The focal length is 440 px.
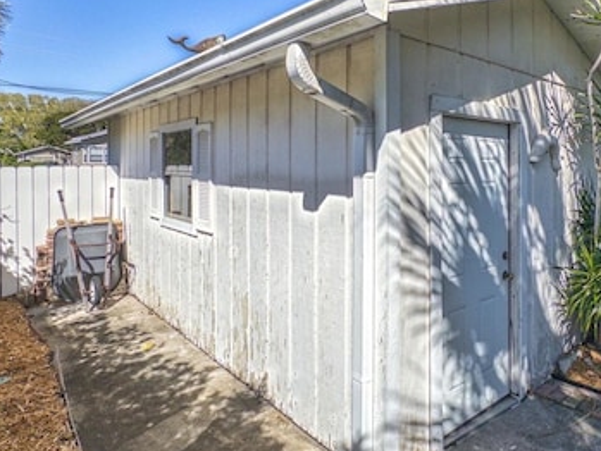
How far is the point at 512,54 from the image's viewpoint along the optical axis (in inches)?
128

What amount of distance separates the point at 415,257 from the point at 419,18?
1.53 m

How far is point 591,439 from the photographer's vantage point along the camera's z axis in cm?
310

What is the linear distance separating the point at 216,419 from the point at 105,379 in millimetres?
1389

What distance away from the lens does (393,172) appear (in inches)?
102

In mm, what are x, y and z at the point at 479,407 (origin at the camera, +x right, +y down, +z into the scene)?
(1426, 1393, 3476)

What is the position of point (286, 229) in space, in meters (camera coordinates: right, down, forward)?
(-0.07, 0.01, 3.51)

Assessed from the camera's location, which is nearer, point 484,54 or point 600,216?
point 484,54

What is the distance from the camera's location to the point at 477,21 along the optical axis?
2945mm

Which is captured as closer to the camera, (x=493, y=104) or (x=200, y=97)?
(x=493, y=104)

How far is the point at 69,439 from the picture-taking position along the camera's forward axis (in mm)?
3689

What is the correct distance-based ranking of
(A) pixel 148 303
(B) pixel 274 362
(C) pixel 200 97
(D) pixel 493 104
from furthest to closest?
(A) pixel 148 303 > (C) pixel 200 97 > (B) pixel 274 362 > (D) pixel 493 104

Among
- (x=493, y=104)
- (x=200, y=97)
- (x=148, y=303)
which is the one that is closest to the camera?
(x=493, y=104)

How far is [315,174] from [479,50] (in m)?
1.54

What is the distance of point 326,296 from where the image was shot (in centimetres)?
315

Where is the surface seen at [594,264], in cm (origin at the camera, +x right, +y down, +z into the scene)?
(283, 37, 388)

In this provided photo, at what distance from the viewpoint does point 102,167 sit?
778 cm

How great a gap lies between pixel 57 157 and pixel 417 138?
17743mm

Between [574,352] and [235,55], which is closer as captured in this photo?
[235,55]

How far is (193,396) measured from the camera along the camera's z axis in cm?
428

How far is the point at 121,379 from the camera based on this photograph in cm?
469

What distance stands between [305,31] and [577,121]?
3.43 meters

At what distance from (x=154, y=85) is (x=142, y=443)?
9.90ft
